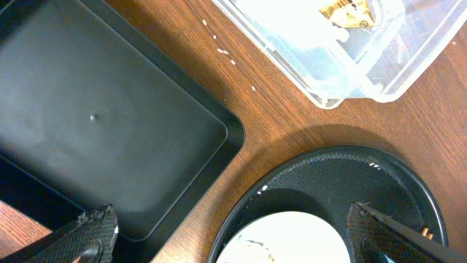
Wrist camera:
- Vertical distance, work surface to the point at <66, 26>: 0.000 m
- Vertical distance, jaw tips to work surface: 0.185 m
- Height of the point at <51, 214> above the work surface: 0.020 m
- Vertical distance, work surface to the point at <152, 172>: 0.000 m
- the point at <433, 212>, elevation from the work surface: 0.020 m
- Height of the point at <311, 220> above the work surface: 0.017 m
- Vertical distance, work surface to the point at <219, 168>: 0.019 m
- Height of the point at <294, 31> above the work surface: 0.027 m
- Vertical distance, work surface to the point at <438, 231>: 0.020 m
